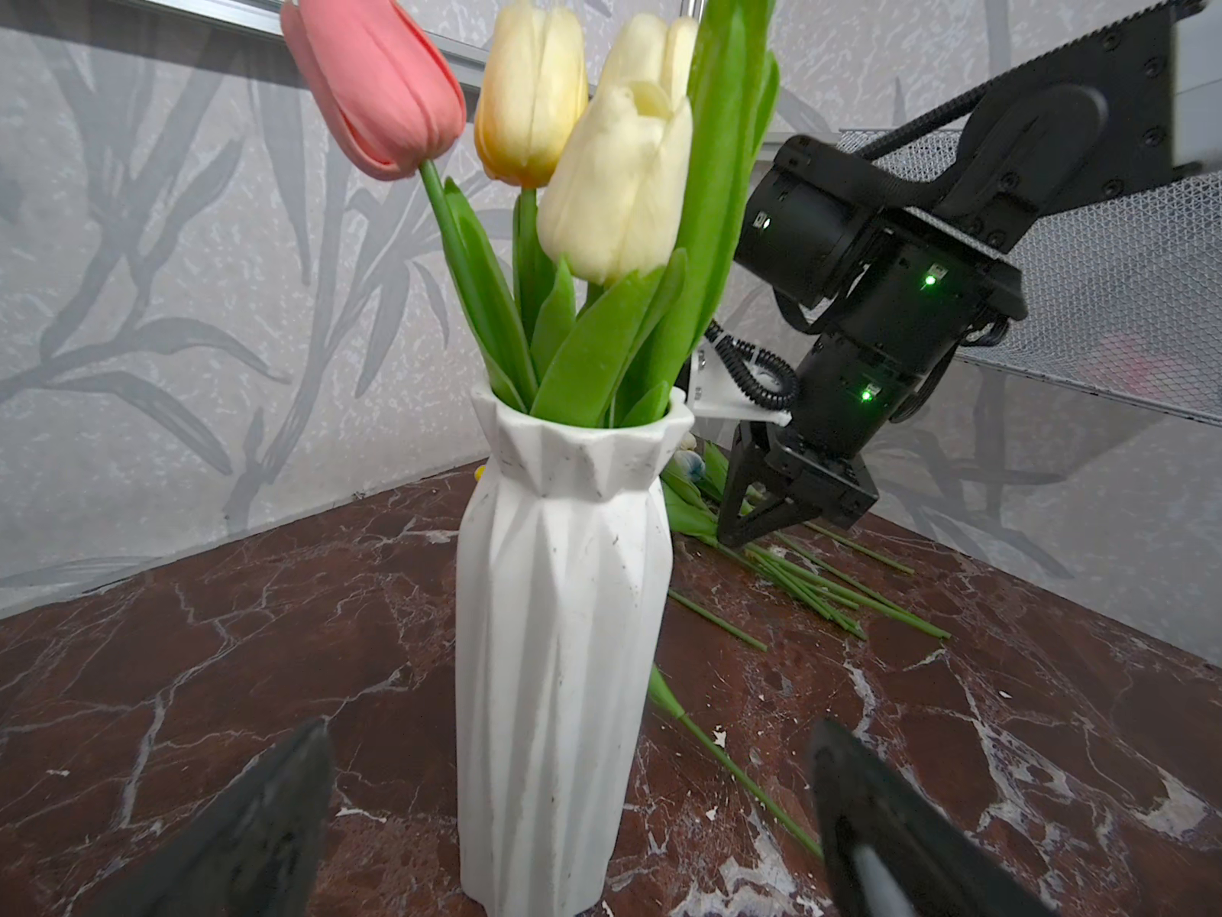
Prompt: Seen from the camera, in which direction would pushing the cream tulip seen at (614, 192) sideways never bring it nearer to the pink tulip seen at (380, 81): right or left?
Response: Right.

Prompt: Numbering the items starting from the image's right edge, which gets number 1, the white ribbed vase or the pink tulip seen at (380, 81)?
Response: The white ribbed vase.

Prompt: With a gradient filter shading the upper part of the frame, which of the white ribbed vase or the pink tulip seen at (380, 81) receives heavier shading?
Response: The pink tulip.

